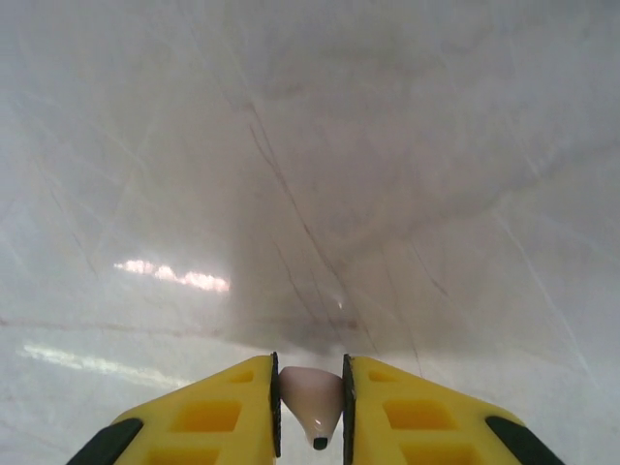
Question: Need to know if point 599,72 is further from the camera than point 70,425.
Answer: No

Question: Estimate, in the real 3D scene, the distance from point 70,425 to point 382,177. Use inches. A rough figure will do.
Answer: I'd say 5 inches.

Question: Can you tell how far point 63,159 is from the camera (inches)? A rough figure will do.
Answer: 3 inches or so.

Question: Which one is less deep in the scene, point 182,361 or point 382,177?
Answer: Point 382,177, I think.

